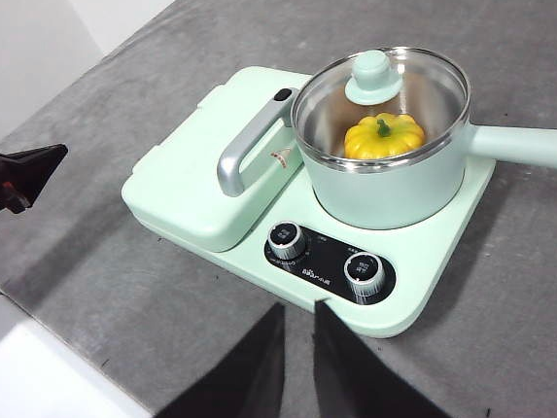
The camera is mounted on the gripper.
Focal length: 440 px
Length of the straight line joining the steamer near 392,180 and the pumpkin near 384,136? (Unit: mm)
75 mm

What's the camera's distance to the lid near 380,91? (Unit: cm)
36.5 cm

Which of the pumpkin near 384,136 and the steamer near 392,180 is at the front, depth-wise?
the steamer

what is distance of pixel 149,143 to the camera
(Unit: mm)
705 mm

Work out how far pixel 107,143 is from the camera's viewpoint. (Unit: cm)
73.5 cm

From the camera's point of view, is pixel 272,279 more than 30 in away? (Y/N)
N

